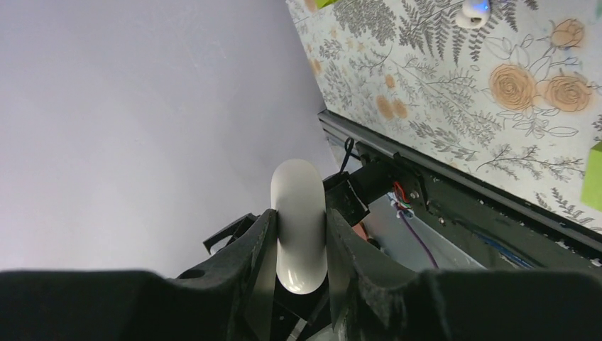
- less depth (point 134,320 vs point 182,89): Point 134,320.
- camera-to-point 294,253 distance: 137 mm.
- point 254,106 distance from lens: 739 mm.
